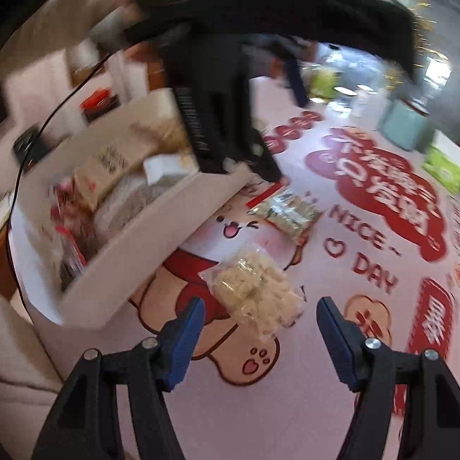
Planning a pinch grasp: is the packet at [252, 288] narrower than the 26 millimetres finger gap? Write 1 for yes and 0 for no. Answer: 0
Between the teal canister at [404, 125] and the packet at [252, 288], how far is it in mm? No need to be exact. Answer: approx. 561 millimetres
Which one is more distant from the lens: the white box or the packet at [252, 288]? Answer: the packet
